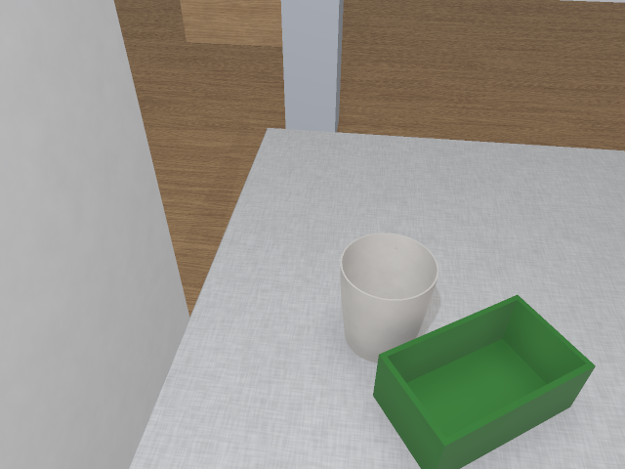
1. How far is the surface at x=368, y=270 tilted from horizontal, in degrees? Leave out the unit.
85
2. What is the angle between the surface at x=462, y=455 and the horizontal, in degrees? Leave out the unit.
90
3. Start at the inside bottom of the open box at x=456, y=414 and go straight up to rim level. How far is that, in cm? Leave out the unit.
6.5
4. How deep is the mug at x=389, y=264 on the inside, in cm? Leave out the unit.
10.7
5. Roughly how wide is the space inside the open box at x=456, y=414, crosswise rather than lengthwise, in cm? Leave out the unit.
8.9
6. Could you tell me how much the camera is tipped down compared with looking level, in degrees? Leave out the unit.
40
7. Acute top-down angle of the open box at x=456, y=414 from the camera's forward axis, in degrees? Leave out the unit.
64
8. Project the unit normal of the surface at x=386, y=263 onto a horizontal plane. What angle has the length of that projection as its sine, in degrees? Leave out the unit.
86
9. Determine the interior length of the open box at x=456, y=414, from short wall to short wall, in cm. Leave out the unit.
16.2
